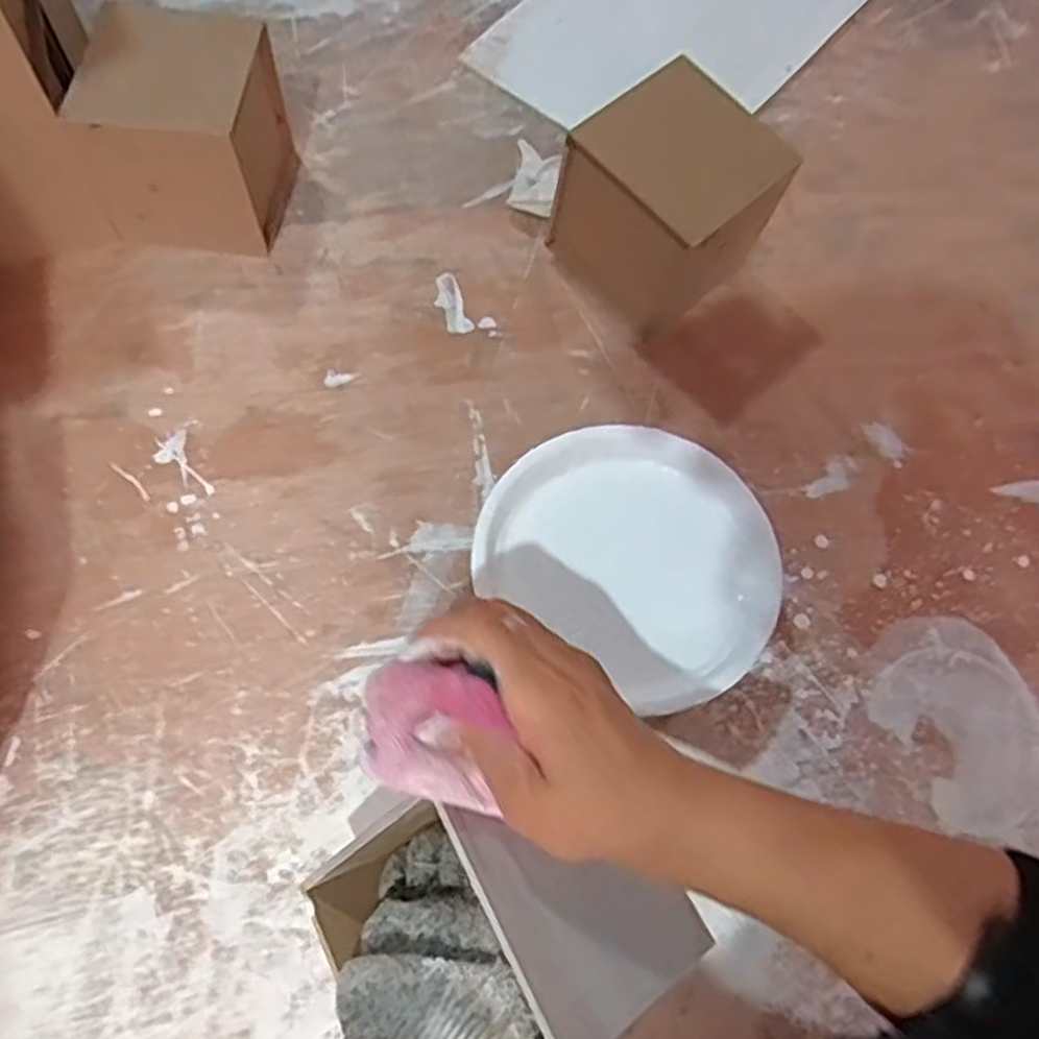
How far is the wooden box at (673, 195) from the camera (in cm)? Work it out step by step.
Opposite edges: (736, 102), (581, 287)
Actual span: about 16.6 cm
Apparent span = sqrt((736 - 581)^2 + (287 - 102)^2) = 241 px
Focal length: about 830 px
Distance from the camera = focal length * actual span / apparent span = 830 * 16.6 / 241 = 57.2 cm
